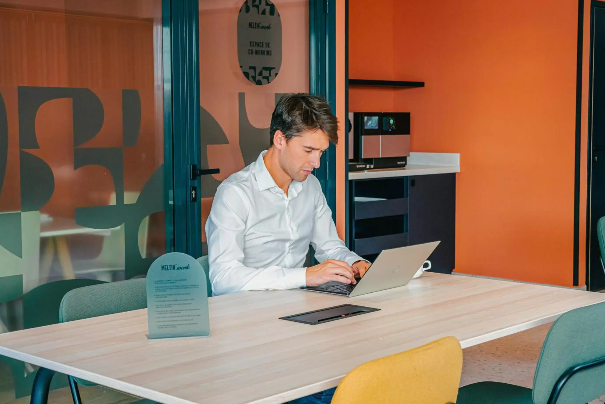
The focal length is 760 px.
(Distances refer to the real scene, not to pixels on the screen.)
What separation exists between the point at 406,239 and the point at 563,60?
1.54 m

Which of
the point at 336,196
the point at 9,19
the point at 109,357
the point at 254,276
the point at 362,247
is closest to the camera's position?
the point at 109,357

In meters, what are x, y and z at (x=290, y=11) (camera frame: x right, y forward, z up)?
(-0.06, 3.70, 0.93)

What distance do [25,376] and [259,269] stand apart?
1230 millimetres

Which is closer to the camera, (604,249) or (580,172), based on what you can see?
(604,249)

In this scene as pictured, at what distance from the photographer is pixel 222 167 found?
134 inches

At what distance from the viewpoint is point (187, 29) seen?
3214 mm

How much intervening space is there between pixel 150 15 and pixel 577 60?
9.63ft

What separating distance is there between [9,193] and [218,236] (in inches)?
36.8

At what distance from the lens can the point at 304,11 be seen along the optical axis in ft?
12.4

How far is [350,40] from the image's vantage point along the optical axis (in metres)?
5.55

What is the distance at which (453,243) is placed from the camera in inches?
218

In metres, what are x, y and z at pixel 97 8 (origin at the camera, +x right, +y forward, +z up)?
(-0.80, 2.97, 0.76)

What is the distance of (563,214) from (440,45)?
1.54m

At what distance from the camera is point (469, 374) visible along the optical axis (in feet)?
11.4

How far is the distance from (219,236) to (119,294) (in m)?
0.38

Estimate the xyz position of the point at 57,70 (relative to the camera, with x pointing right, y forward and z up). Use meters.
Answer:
(-0.92, 2.84, 0.49)

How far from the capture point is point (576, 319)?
1.61 meters

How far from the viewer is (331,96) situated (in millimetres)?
3869

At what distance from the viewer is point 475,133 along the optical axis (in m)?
5.41

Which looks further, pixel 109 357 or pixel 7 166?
pixel 7 166

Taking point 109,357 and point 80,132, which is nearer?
point 109,357

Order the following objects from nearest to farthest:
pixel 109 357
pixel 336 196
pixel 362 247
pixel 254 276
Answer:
pixel 109 357 → pixel 254 276 → pixel 336 196 → pixel 362 247
